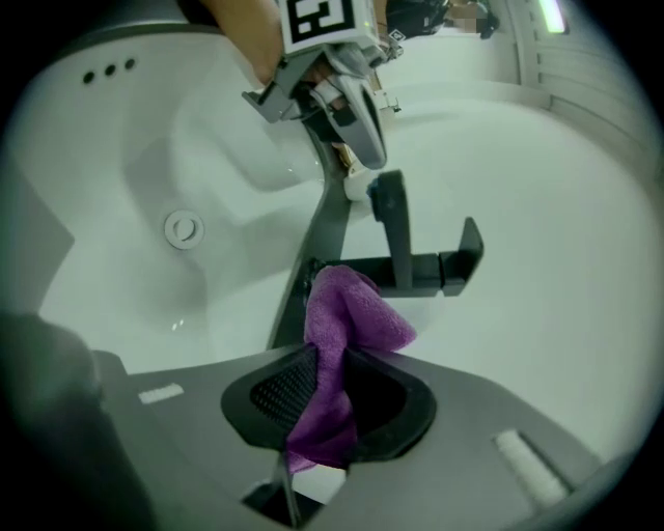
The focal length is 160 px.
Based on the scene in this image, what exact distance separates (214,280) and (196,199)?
133mm

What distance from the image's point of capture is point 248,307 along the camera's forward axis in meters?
0.174

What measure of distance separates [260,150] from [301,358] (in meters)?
0.343

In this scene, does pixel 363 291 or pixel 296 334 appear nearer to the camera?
pixel 363 291

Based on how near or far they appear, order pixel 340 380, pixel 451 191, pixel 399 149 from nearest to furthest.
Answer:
pixel 340 380
pixel 451 191
pixel 399 149

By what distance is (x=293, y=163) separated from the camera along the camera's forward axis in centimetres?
27.6

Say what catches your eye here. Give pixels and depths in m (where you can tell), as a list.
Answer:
- faucet [415, 264]
- cloth [353, 311]: 0.101 m

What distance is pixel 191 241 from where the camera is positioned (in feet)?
0.602

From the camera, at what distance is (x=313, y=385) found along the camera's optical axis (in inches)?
3.45

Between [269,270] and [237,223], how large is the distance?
0.112 m

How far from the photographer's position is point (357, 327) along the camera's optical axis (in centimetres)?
10.0

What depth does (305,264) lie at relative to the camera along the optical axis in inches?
7.74

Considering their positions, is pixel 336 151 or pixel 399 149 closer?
pixel 336 151

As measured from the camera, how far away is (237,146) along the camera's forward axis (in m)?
0.226

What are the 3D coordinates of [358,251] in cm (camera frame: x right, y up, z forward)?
(5.0, 2.4, 29.9)

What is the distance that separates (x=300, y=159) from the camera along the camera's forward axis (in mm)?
277

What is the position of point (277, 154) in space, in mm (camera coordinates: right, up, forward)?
(-109, 217, 262)

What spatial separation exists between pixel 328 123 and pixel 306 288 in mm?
205
